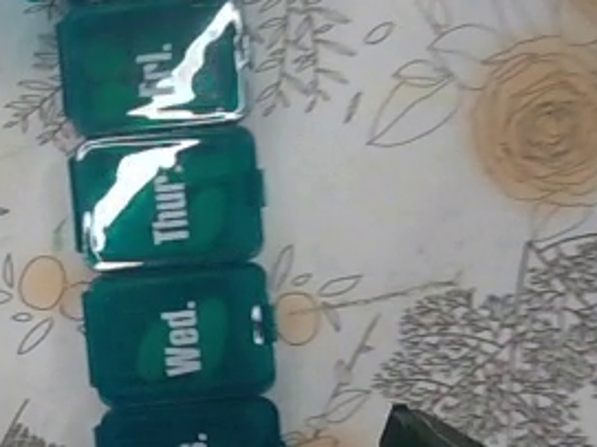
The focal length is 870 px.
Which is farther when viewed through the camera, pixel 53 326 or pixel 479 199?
pixel 479 199

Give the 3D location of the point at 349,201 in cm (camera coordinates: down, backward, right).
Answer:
(-0.5, -21.3, 1.1)

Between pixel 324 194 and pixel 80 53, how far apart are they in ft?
0.219

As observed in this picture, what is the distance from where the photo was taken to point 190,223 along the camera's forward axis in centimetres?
18.1

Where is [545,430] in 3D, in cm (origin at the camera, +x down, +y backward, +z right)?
(5.0, -21.7, 5.9)

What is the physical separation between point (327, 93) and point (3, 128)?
7.8 cm

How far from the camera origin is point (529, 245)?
220 millimetres

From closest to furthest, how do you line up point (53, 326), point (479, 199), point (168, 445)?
point (168, 445), point (53, 326), point (479, 199)

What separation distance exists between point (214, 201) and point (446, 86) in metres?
0.070

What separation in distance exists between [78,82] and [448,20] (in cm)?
9.3

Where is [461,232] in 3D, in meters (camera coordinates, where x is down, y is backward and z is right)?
(0.003, -0.218, 0.038)

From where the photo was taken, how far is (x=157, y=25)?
0.603 feet

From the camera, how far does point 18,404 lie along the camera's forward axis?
194 millimetres

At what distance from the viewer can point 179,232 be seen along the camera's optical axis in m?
0.181

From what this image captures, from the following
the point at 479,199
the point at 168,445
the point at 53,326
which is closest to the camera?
the point at 168,445

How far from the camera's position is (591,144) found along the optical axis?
0.740 ft

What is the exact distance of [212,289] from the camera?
0.181 meters

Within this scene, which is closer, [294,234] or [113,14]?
[113,14]

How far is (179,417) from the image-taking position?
178 mm

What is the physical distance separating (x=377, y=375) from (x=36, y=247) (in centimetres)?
8.7

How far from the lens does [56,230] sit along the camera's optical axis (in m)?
0.200

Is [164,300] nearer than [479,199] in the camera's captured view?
Yes

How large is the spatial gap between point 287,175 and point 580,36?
0.259 feet
